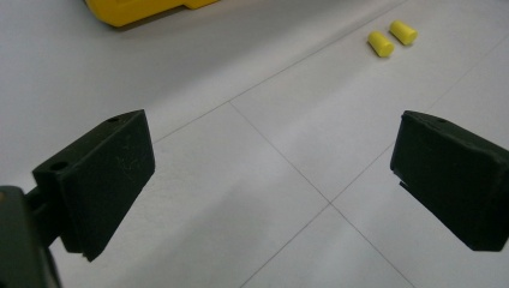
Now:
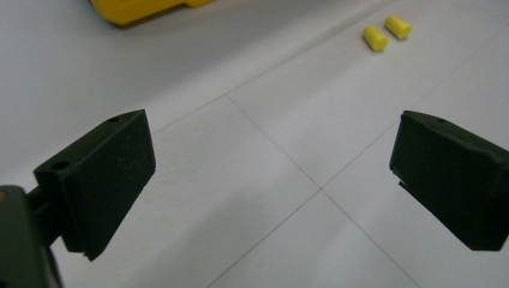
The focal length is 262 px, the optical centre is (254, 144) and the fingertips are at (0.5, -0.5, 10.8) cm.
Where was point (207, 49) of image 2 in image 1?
[208, 53]
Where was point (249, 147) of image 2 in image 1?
[253, 157]
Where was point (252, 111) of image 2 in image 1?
[256, 119]
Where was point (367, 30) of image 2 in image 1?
[372, 35]
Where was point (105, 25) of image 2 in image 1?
[100, 27]
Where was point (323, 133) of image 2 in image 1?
[330, 143]
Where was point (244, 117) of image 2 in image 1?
[248, 125]
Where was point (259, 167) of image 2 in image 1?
[264, 178]
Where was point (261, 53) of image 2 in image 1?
[264, 58]
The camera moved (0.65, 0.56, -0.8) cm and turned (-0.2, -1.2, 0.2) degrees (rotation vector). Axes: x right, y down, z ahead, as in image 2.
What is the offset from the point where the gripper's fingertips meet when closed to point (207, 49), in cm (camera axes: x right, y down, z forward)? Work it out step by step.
In image 1: (208, 53)
Lens distortion: small
Corrected for the turn = (208, 53) rotated by (0.2, 1.2, -0.2) degrees = (213, 52)
Parallax in x = 213 - 207 = 6 px, too small to triangulate
Depth by eye ≈ 21.0 cm
Right of the camera = (x - centre x) × depth / focal length = (207 - 254) × 21.0 / 262 = -3.8 cm
Down from the camera = (y - centre y) × depth / focal length = (49 - 144) × 21.0 / 262 = -7.6 cm
Offset = (right, down, depth) - fingertips = (-3.8, -7.6, 21.0) - (0.5, -0.5, 10.8) = (-4.3, -7.1, 10.2) cm
Would closing now pinch that exact spot? no
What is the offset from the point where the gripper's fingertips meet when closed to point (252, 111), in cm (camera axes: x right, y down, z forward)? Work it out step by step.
In image 1: (256, 119)
Lens distortion: small
Corrected for the turn = (256, 119) rotated by (0.2, 1.2, -0.2) degrees = (261, 118)
Parallax in x = 261 - 252 = 9 px, too small to triangulate
Depth by eye ≈ 17.8 cm
Right of the camera = (x - centre x) × depth / focal length = (252 - 254) × 17.8 / 262 = -0.1 cm
Down from the camera = (y - centre y) × depth / focal length = (111 - 144) × 17.8 / 262 = -2.2 cm
Offset = (right, down, depth) - fingertips = (-0.1, -2.2, 17.8) - (0.5, -0.5, 10.8) = (-0.6, -1.7, 7.0) cm
Would closing now pinch that exact spot? no
